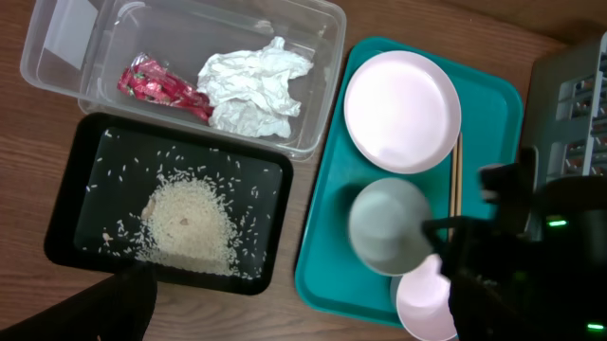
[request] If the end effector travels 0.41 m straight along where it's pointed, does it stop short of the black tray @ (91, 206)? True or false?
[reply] False.
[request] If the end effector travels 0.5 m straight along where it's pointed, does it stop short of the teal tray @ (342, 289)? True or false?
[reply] False.
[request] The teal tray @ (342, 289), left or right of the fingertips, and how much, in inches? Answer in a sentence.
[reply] The side-to-side move that centers the gripper on the teal tray @ (342, 289) is 2.2 in to the right.
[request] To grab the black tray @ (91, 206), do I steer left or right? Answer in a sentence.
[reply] Horizontally, the black tray @ (91, 206) is offset from the gripper to the left.
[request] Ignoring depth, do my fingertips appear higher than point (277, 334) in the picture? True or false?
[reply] True.
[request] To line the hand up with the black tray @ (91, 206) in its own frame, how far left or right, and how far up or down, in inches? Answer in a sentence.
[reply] To center the black tray @ (91, 206) on the tool axis, the gripper moves 10.9 in to the left and 5.7 in down.
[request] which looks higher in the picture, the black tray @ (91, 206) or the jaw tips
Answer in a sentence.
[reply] In the picture, the black tray @ (91, 206) appears higher than the jaw tips.
